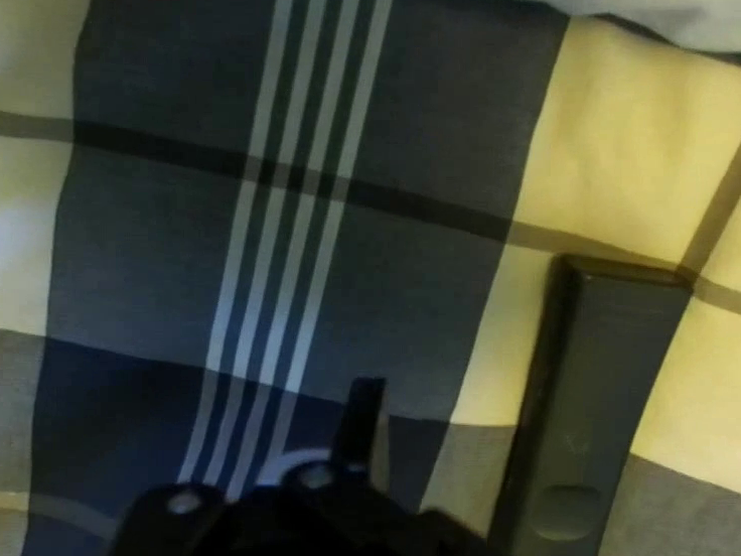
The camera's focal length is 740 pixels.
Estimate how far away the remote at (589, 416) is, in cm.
30.4
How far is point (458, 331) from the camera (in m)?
0.28
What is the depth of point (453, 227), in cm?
27.1
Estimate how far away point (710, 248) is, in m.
0.28
